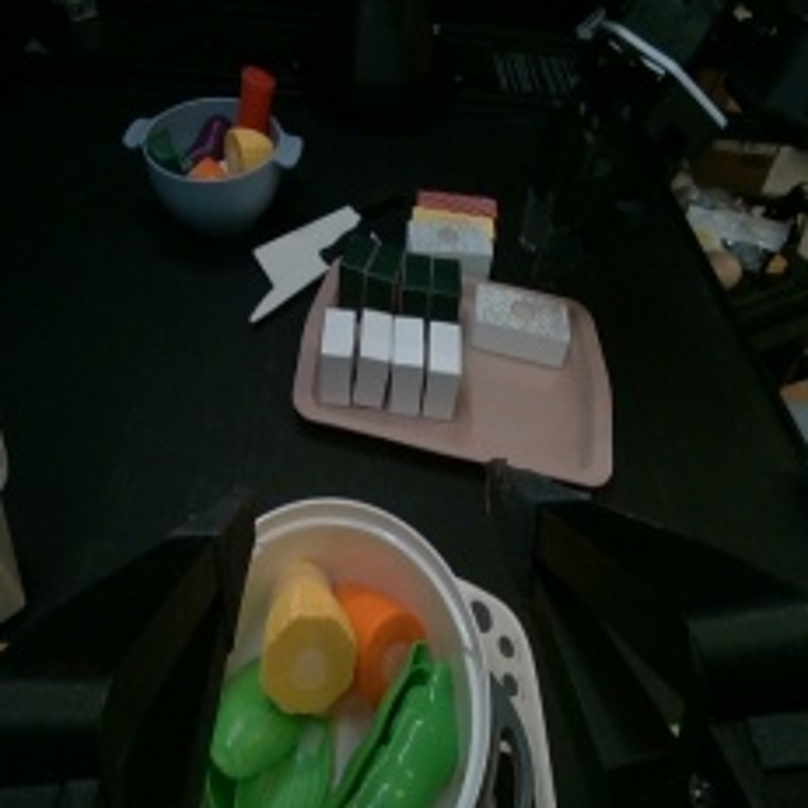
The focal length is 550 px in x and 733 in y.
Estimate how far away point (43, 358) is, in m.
0.436
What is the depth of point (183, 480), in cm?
38.1
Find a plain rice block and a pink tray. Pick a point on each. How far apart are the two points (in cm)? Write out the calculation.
Plain rice block: at (519, 323), depth ≈ 44.7 cm
Pink tray: at (554, 424), depth ≈ 42.3 cm
Offset in the image plane ≈ 6.5 cm
Depth offset = 44.7 - 42.3 = 2.4 cm
Straight-line distance = √(offset in the image plane² + depth offset²) = √(6.5² + 2.4²) = 6.9 cm
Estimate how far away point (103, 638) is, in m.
0.063
